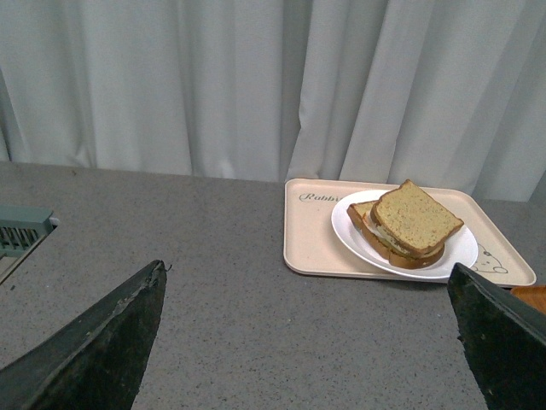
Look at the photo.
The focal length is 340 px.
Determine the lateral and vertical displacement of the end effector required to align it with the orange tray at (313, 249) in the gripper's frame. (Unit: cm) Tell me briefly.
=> Move the gripper 5.3 cm right and 25.1 cm down.
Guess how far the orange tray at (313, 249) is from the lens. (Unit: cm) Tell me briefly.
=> I'd say 53.0 cm.
